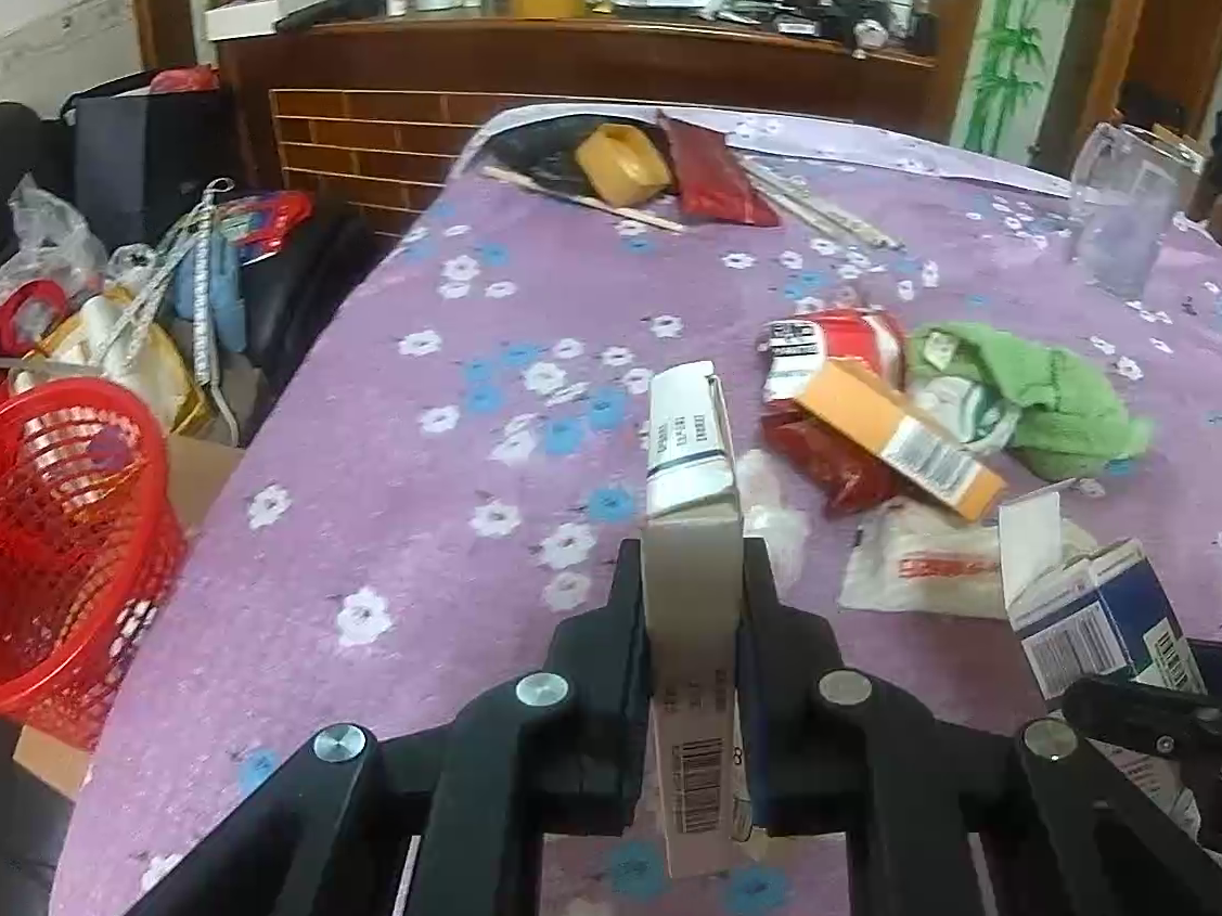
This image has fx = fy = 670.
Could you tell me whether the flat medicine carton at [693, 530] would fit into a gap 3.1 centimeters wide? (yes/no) Yes.
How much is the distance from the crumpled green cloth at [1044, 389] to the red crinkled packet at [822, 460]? ~13.3 centimeters.
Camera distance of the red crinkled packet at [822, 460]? ~30.9 centimeters.
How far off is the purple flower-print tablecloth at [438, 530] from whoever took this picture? ~28.0 centimeters.
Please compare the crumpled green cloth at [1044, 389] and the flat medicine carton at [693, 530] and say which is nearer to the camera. The flat medicine carton.
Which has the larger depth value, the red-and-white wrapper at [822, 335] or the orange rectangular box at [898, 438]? The red-and-white wrapper.
